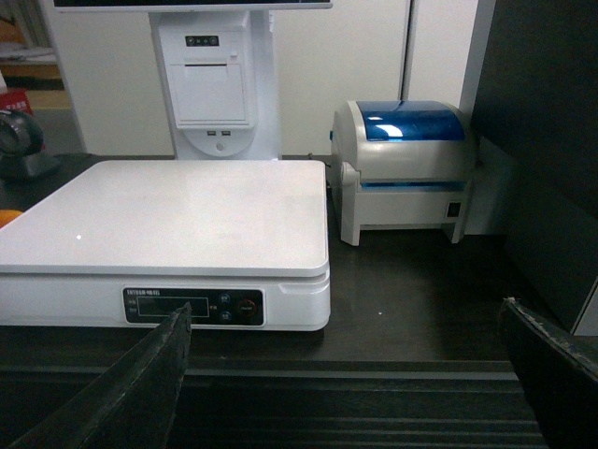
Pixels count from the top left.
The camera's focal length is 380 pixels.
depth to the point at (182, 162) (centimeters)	57.9
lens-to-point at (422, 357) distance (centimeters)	36.2
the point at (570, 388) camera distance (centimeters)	7.5
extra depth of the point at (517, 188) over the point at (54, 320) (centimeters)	11.6
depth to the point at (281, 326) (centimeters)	36.2
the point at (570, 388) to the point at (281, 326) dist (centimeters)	30.2
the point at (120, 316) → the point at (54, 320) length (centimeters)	6.9
